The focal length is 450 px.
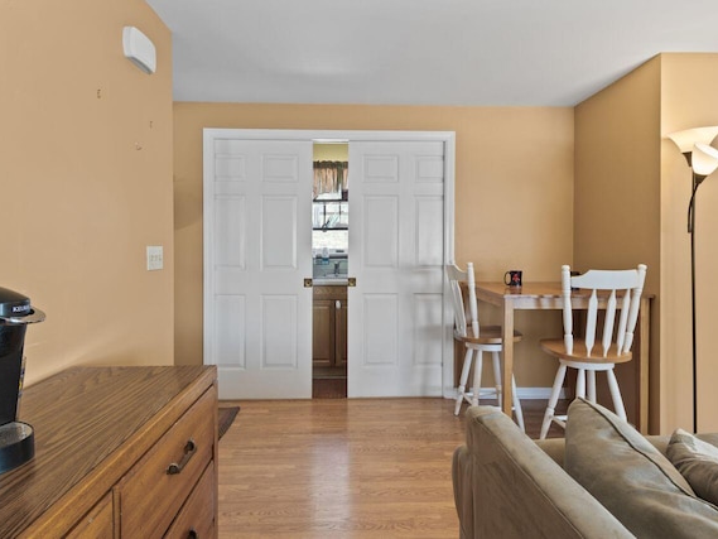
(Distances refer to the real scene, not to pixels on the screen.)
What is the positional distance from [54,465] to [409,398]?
306cm

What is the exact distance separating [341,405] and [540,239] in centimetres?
209

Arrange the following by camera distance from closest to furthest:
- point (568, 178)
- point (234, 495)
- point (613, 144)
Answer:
1. point (234, 495)
2. point (613, 144)
3. point (568, 178)

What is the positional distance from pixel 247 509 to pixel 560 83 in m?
3.26

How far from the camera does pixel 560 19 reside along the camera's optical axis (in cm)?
224

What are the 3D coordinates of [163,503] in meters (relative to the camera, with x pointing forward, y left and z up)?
(1.03, 0.45, -0.53)

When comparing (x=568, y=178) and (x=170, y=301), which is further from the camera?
(x=568, y=178)

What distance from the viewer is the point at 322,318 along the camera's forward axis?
14.7 feet

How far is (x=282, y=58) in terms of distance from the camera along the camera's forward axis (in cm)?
273

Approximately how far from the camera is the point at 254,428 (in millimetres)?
3006

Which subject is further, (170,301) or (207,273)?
(207,273)

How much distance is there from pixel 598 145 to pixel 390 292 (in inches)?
75.0

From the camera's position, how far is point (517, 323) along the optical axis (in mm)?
3627

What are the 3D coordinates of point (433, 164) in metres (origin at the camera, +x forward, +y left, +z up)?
(3.57, -0.60, 0.84)

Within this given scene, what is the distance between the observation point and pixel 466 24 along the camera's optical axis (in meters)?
2.31

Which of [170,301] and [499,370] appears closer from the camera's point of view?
[170,301]

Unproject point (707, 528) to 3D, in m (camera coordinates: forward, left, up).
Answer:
(0.62, -0.49, -0.37)

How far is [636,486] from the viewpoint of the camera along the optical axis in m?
0.77

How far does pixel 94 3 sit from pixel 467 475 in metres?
2.04

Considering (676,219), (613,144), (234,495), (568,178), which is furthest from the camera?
(568,178)

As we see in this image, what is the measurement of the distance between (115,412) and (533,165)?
11.3 ft

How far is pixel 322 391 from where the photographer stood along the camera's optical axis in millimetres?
3843

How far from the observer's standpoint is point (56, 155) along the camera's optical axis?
4.80 feet
